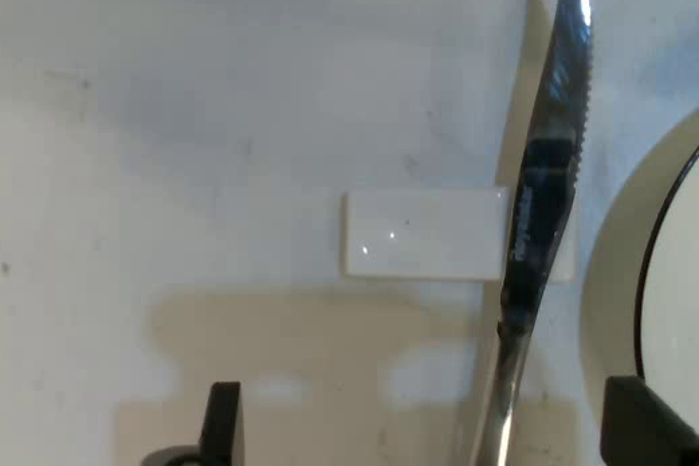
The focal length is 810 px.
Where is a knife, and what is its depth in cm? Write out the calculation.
Pixel: (538, 234)
Endpoints: (508, 239), (558, 249)
Apparent size = sqrt((558 - 508)^2 + (249 - 239)^2) = 51 px
Physical size: about 1.6 cm
Depth = focal length * physical size / apparent size = 810 * 1.6 / 51 = 25.4 cm
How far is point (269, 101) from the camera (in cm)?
29.6
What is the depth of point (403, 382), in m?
0.286
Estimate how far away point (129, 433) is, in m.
0.309
